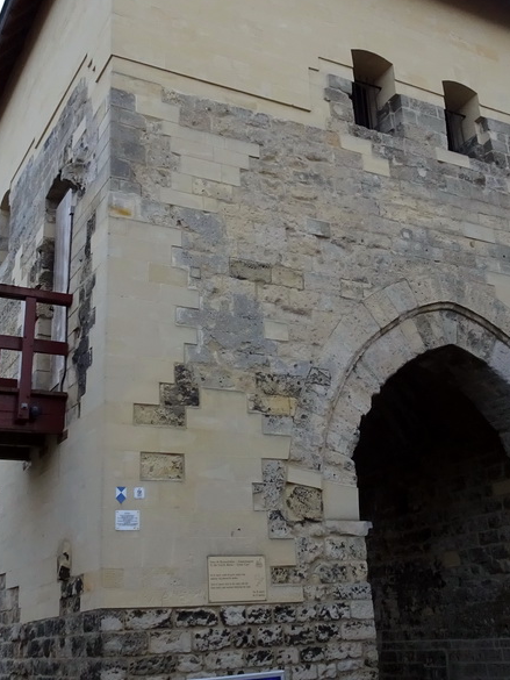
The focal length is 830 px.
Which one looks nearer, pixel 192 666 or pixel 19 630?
pixel 192 666

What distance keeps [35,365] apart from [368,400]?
3.11 meters

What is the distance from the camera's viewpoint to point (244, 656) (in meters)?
5.27

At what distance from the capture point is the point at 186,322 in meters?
5.82

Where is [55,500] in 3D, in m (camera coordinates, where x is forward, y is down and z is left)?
(6.07, 1.17, 1.46)

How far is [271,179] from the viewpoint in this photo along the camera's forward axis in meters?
6.65

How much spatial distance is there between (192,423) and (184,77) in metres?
2.85

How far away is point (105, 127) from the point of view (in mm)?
6185

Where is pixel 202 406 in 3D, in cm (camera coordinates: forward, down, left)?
(566, 45, 36)

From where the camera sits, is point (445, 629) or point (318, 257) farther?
point (445, 629)

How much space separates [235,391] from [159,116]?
2220 millimetres

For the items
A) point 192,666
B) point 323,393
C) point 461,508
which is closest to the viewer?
point 192,666

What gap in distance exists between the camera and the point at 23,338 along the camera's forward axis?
20.2ft

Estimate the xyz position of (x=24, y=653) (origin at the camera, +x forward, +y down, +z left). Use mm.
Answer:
(6258, 2340, 1718)

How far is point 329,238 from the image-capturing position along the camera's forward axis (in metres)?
6.71

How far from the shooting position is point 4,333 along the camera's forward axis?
29.0 feet

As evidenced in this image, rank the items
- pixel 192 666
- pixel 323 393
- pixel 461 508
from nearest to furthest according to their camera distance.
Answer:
pixel 192 666, pixel 323 393, pixel 461 508

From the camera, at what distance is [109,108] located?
6.13 meters

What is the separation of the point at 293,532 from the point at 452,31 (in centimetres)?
566

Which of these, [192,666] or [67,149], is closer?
[192,666]

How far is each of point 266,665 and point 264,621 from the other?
264mm

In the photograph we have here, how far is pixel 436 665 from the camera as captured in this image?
29.0 feet

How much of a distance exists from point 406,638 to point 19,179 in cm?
667
